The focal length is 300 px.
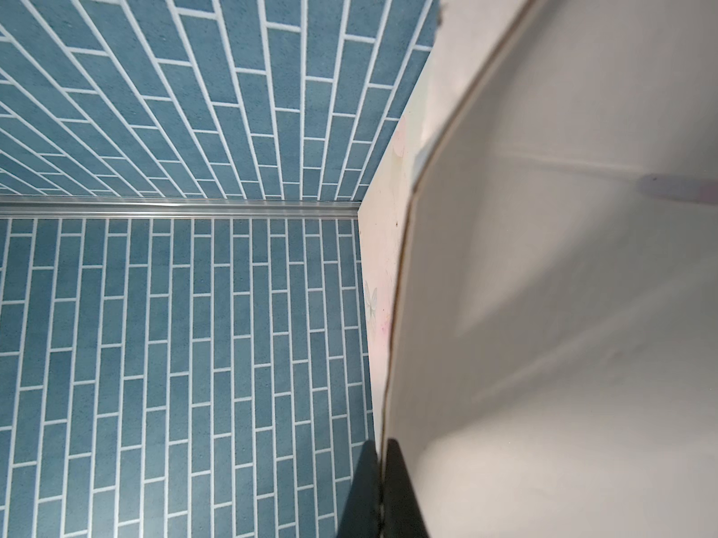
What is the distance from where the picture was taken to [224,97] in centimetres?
42.7

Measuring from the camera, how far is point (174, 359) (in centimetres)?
65.9

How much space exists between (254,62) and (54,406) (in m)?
0.70

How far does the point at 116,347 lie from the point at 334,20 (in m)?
0.69

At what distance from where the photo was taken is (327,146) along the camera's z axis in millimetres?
547

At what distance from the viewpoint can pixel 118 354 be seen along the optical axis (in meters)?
0.64

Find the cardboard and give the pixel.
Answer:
(593, 303)

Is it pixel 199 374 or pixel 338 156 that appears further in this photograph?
pixel 199 374

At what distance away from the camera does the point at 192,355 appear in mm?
667

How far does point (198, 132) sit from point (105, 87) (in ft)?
0.36

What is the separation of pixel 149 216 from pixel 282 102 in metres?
0.45

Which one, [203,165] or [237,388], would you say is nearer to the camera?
[203,165]

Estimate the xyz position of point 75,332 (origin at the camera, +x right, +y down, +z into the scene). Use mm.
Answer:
(-563, 121, 638)

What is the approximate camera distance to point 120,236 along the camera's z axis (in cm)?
68.8

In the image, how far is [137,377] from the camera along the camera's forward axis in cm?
64.0

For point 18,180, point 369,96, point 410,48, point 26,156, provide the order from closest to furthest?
point 410,48
point 369,96
point 26,156
point 18,180

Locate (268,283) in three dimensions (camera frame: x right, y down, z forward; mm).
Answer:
(-210, 35, 727)

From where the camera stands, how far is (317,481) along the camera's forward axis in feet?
2.17
